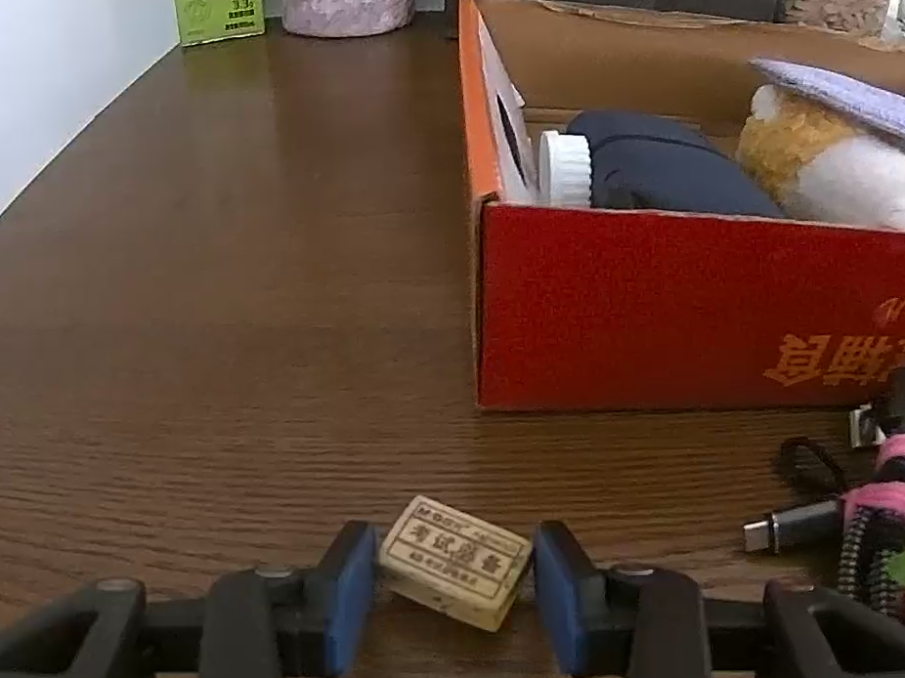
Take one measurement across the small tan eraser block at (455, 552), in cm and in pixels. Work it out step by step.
True size ≈ 2.3 cm
Endpoints: (433, 609), (471, 516)
Apparent size = sqrt((471 - 433)^2 + (609 - 516)^2) = 100 px
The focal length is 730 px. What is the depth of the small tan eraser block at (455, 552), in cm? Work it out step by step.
Distance = focal length * true size / apparent size = 730 * 2.3 / 100 = 16.8 cm
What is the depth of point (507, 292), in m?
0.186
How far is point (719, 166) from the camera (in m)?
0.265
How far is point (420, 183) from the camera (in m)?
0.335
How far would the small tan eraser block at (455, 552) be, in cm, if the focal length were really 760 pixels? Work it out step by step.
Distance = focal length * true size / apparent size = 760 * 2.3 / 100 = 17.5 cm
